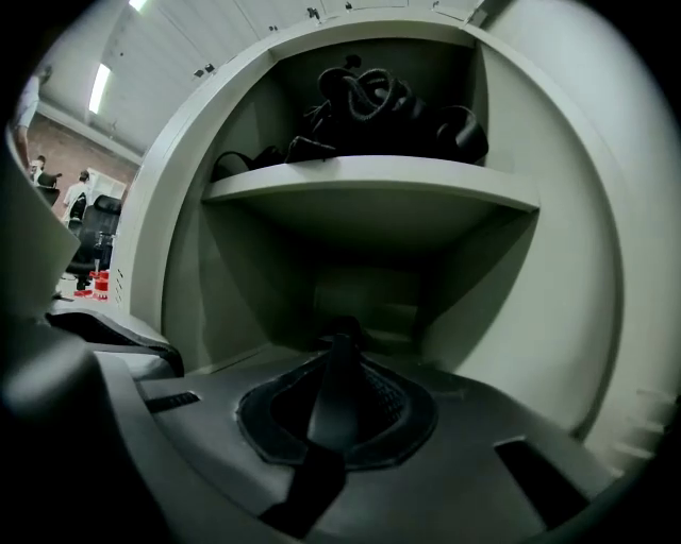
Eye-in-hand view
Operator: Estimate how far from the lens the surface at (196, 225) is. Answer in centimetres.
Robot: ~12.8 cm
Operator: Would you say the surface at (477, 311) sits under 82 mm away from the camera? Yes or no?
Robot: no
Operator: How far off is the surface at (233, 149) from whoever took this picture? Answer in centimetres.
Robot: ~13.4 cm
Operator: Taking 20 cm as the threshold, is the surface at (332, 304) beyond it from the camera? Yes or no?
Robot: yes
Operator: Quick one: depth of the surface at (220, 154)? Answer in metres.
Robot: ~0.123 m
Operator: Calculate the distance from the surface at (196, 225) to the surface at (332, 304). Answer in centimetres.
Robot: ~35.8 cm
